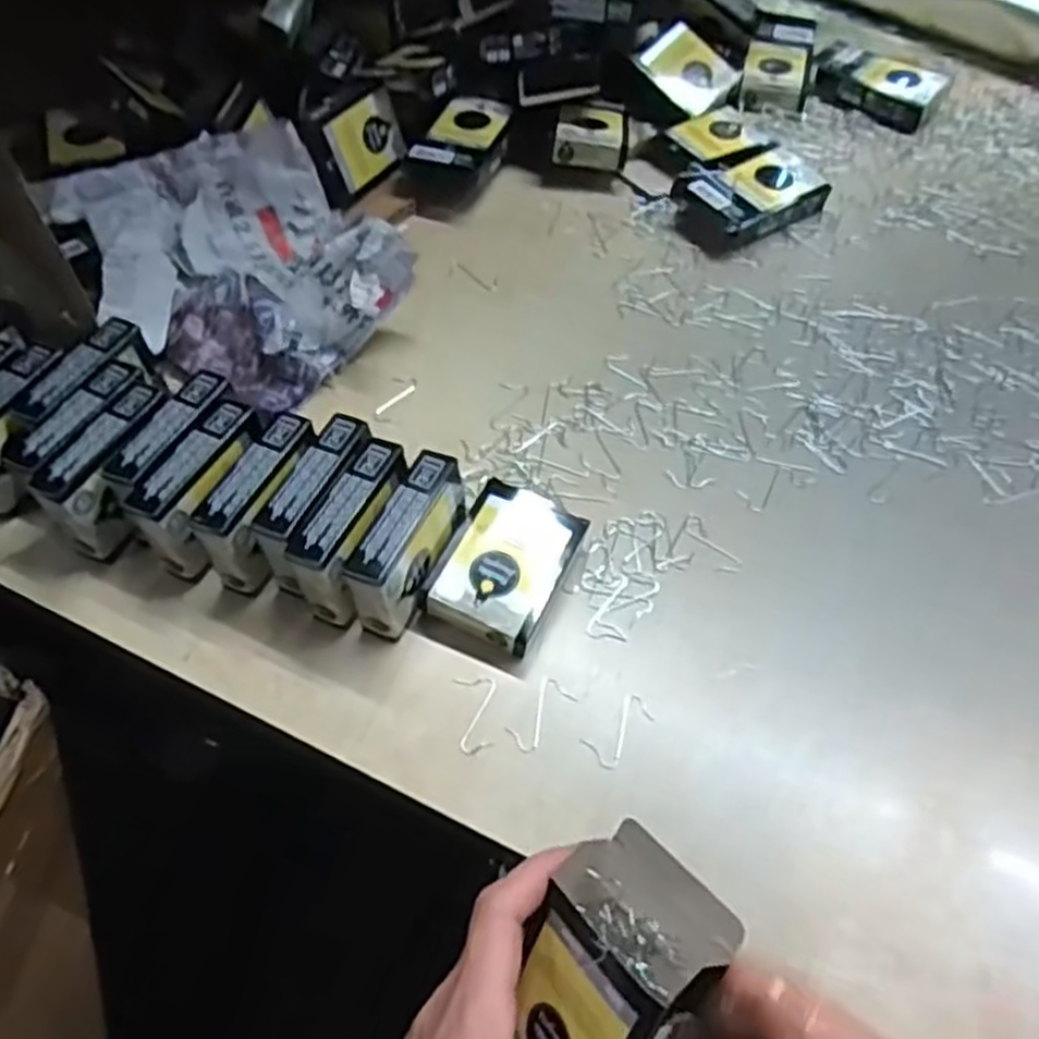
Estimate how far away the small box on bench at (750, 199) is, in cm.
57.7
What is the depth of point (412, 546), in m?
0.38
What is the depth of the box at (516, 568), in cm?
40.9
